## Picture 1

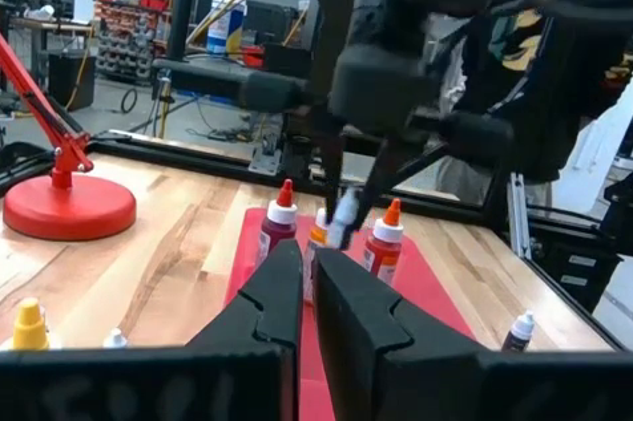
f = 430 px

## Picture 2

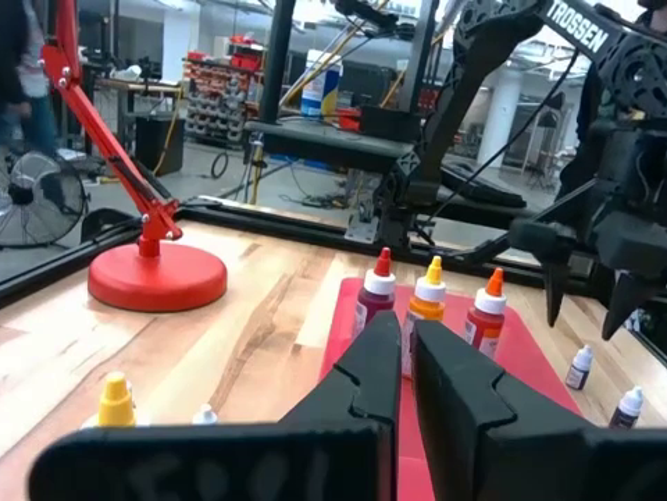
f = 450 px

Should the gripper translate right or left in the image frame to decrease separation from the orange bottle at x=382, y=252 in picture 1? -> right
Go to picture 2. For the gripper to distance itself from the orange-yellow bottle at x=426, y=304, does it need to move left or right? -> left
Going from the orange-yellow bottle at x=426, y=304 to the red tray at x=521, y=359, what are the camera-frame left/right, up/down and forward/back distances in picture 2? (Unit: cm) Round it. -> 11 right, 7 down and 6 forward
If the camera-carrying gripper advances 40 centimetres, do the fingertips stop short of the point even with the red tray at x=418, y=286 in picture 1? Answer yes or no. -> no
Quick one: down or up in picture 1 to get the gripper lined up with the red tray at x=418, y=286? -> down
